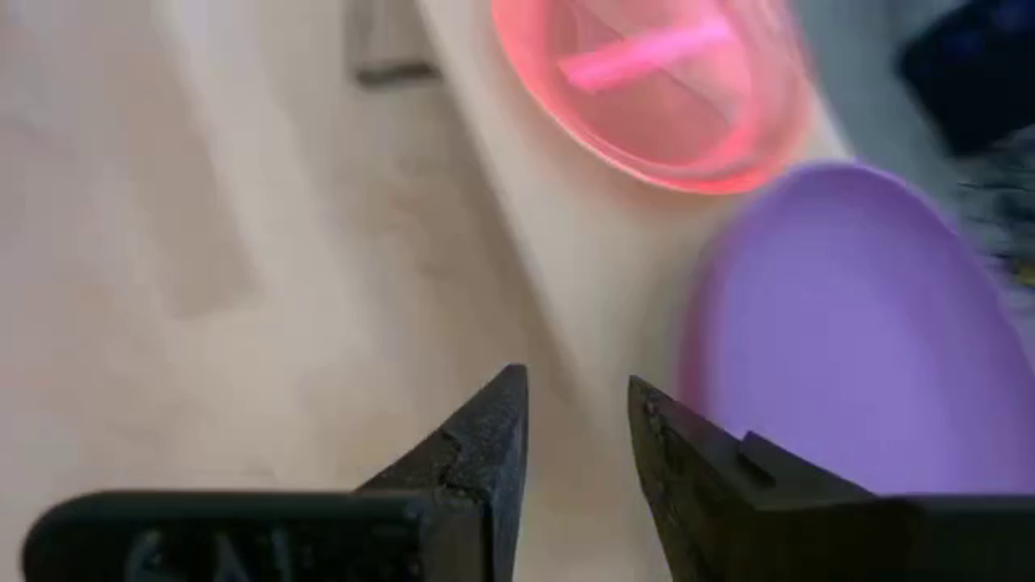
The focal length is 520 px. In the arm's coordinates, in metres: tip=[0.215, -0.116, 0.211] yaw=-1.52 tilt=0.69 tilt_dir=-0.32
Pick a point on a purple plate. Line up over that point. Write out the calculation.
Purple plate: pixel (825, 241)
Spot straight below the gripper: (430, 420)
Offset right in the image ≈ 0.143 m
Offset up in the image ≈ 0.071 m
Image right, in the arm's axes = (cos(yaw), sin(yaw)) = (cos(-1.52), sin(-1.52)) = (0.051, -0.999)
Image up, in the arm's axes = (-sin(yaw), cos(yaw)) = (0.999, 0.051)
Move = offset right × image right + offset up × image up = 0.143 × (0.051, -0.999) + 0.071 × (0.999, 0.051) = (0.078, -0.139) m
Goal = tip + move = (0.215, -0.116) + (0.078, -0.139) = (0.293, -0.255) m
Distance to move = √(0.078² + (-0.139)²) = 0.159 m
Lined up before moving (within 0.02 m)? 0.159 ≥ 0.02, so no
